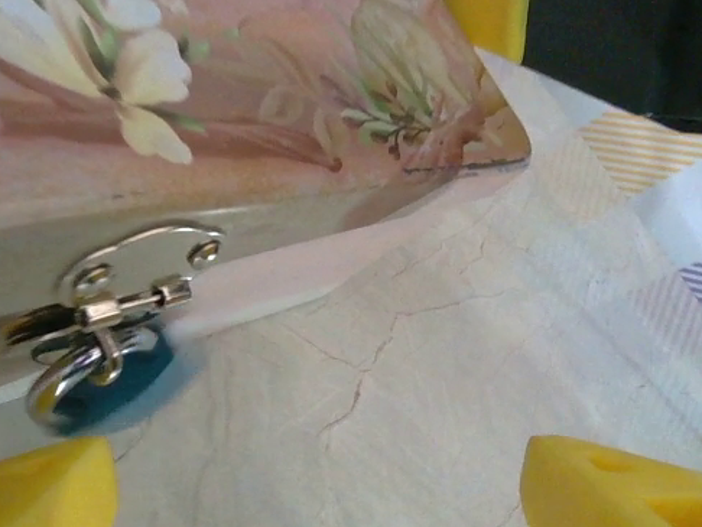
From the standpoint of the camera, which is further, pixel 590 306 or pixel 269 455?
pixel 590 306

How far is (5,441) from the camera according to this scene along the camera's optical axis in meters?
0.113

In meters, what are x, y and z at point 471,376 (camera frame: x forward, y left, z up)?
(0.238, -0.049, -0.046)

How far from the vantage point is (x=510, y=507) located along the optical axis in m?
0.215

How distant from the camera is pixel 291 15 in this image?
3.91 inches

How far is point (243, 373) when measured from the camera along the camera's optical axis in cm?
16.2

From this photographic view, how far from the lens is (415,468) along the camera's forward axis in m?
0.191

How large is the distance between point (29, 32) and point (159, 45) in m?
0.017

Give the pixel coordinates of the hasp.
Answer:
[136,283]

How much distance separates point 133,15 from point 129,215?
0.104 ft

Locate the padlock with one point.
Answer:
(109, 370)

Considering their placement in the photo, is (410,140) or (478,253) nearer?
(410,140)

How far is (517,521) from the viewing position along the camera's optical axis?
214 millimetres

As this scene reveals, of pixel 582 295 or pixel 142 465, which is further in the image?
pixel 582 295

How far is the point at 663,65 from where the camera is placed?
0.133 m

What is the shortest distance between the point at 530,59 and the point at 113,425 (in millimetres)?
137

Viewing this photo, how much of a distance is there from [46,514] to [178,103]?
55 mm

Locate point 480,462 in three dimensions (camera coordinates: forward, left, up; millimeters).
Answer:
(215, -48, -74)

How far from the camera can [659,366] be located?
39.0 cm
